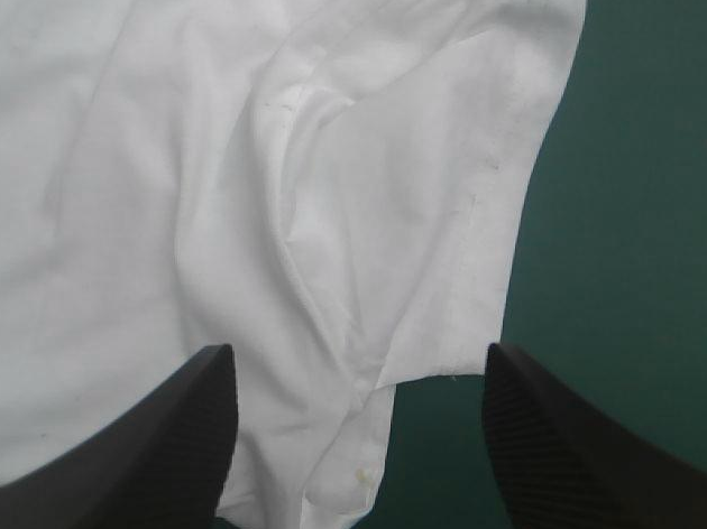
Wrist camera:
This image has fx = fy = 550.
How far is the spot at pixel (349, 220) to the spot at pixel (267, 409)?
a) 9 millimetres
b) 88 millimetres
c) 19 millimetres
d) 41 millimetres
b) 88 millimetres
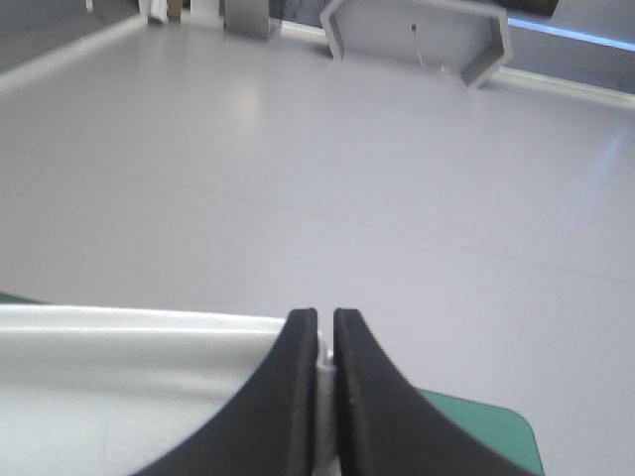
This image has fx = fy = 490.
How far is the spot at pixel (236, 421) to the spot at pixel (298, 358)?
22 millimetres.
